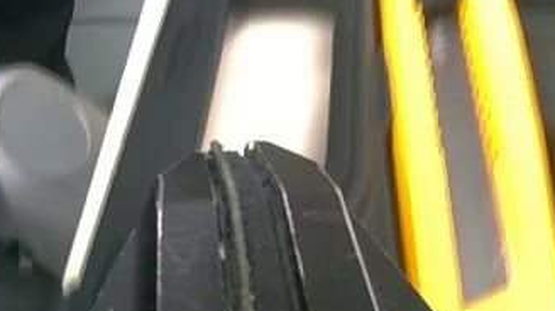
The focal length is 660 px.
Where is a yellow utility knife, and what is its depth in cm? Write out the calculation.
Position in the image: (467, 134)
Endpoints: (397, 183), (548, 159)
Apparent size = √((548 − 397)² + (183 − 159)²) = 153 px
True size ≈ 2.8 cm
Distance from the camera = focal length × true size ÷ apparent size = 660 × 2.8 ÷ 153 = 12.1 cm
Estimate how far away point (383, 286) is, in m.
0.065
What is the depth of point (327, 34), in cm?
17.5
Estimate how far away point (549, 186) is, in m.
0.119
